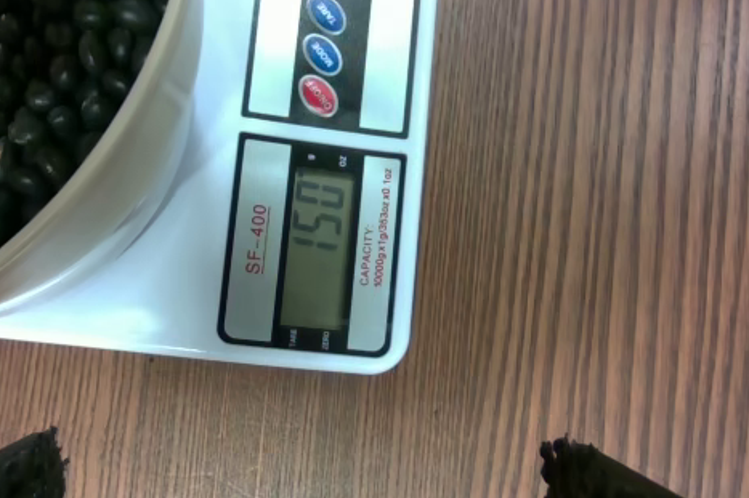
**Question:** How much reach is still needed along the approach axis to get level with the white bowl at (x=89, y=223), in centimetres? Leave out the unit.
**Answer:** 2.5

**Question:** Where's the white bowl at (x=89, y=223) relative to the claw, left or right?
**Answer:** left

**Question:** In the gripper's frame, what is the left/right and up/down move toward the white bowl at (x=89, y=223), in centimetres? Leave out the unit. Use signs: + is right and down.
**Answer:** -4.4, -3.8

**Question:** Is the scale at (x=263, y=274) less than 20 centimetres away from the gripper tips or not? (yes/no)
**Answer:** yes

